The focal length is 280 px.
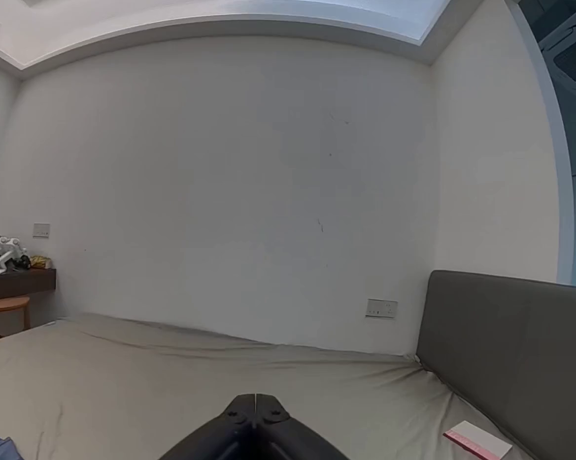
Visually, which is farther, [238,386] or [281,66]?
[281,66]

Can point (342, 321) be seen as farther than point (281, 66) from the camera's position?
No

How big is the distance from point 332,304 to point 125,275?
45.87 inches

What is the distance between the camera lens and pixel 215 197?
1.445 metres

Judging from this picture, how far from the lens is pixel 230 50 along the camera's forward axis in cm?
153.8

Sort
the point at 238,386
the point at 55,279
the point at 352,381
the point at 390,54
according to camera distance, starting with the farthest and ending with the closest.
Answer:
the point at 390,54
the point at 55,279
the point at 352,381
the point at 238,386

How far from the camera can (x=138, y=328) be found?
4.103ft

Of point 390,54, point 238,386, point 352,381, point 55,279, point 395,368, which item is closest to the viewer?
point 238,386

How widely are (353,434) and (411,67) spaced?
2007 millimetres

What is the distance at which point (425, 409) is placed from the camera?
0.778m

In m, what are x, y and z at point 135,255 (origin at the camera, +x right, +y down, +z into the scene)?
(-0.847, 0.118, 1.401)

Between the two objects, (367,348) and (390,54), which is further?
(390,54)

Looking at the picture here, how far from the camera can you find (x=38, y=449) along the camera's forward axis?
0.292 metres

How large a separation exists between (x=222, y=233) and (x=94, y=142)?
1065mm

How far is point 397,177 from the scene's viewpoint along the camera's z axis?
1492mm

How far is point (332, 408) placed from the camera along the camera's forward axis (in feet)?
2.532

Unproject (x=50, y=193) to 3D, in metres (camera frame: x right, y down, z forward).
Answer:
(-1.555, -0.327, 1.415)

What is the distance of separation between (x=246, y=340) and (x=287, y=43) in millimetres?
1798

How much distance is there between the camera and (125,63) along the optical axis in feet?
4.980

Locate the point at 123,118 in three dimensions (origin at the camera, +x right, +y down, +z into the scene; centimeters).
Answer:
(-99.2, -74.3, 147.8)

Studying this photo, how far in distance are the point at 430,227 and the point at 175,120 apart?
156.6cm

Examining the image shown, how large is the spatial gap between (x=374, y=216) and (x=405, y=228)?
19.1cm

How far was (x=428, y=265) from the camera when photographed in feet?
4.760
